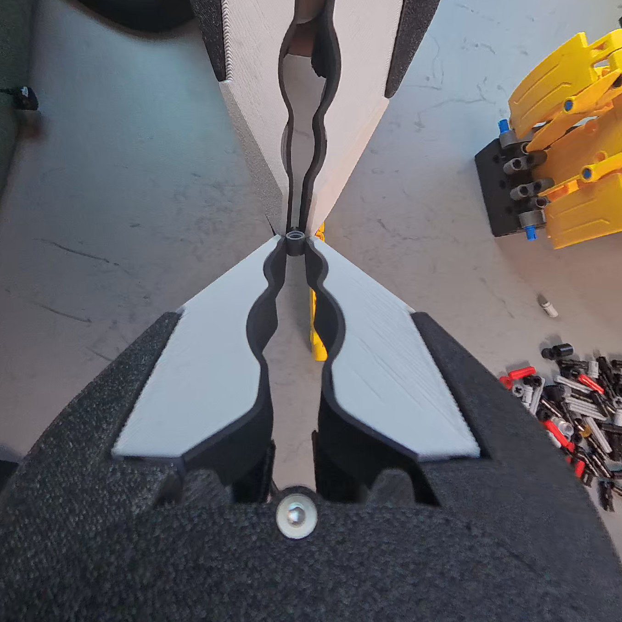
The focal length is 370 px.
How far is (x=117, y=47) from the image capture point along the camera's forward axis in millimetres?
220

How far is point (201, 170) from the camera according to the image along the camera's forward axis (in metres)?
0.225

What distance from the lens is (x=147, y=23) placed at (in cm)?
21.5

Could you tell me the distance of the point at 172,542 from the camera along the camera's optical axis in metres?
0.052

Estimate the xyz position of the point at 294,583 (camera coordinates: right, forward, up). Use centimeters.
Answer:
(-0.2, 4.9, -3.3)

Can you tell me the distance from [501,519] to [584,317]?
23.9 cm

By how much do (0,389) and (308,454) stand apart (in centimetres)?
18.3

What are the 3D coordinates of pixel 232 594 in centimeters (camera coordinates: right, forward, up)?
(-1.0, 4.8, -3.3)

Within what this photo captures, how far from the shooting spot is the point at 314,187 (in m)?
0.141

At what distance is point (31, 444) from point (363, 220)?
0.776 feet

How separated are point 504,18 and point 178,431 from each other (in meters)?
0.328

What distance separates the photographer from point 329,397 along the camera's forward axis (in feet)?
0.249

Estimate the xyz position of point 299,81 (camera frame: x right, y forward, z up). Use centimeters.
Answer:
(-0.9, 23.0, 15.4)

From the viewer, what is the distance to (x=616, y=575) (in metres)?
0.054

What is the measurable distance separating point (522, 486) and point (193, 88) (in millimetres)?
261

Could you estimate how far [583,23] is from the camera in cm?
24.8

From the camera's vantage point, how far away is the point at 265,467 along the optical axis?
22.6 cm

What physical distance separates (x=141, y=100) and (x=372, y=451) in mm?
252
